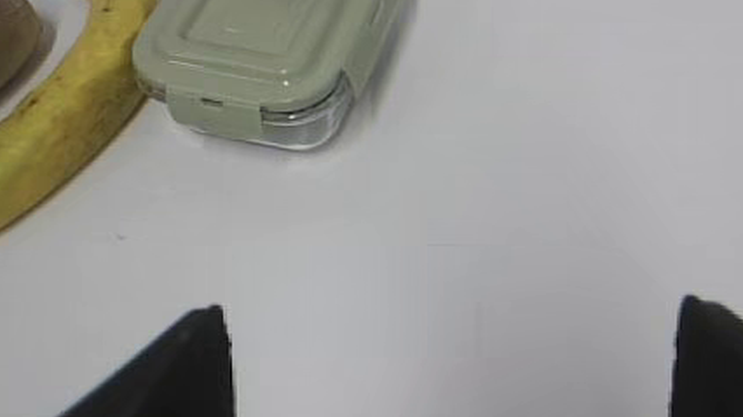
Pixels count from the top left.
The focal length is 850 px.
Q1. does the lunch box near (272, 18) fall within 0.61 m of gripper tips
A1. yes

